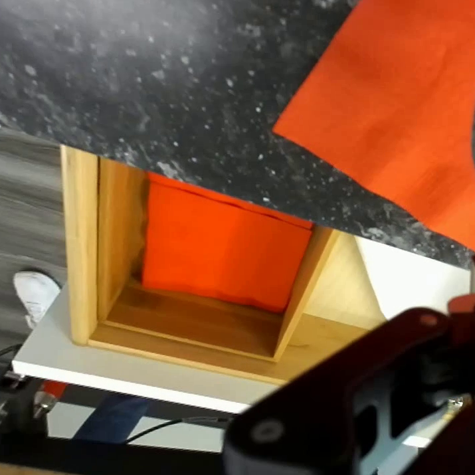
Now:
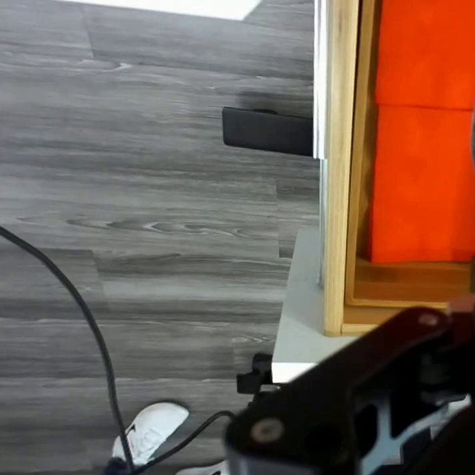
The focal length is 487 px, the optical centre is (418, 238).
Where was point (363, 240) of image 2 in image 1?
[137, 267]
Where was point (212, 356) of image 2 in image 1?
hidden
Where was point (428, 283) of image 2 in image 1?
[184, 315]
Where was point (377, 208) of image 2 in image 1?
[149, 249]
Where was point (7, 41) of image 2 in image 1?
out of view
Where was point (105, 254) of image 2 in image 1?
out of view
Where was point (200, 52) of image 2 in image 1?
out of view
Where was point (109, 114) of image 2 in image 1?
out of view
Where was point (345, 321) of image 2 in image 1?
[92, 336]
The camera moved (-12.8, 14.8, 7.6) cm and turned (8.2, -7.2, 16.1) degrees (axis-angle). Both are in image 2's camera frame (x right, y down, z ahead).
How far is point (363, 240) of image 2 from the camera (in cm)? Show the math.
Same point in image 1: (137, 267)
Lens distortion: small
With the camera's turn undone = (137, 267) rotated by (-8.2, 7.2, -16.1) degrees = (234, 400)
Shift in y = 400 − 240 = 160 px
Pixels from centre = 400 − 238 = 162 px
Depth = (focal length × move down − pixels from centre × move ahead) ÷ shift = (487 × 14.8 − 162 × 7.6) ÷ 160 = (7207.6 − 1231.2) ÷ 160 = 5976.4 ÷ 160 = 37.4 cm
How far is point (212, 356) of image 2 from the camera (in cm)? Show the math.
Same point in image 1: hidden, so can't triangulate
Depth ≈ 146.8 cm
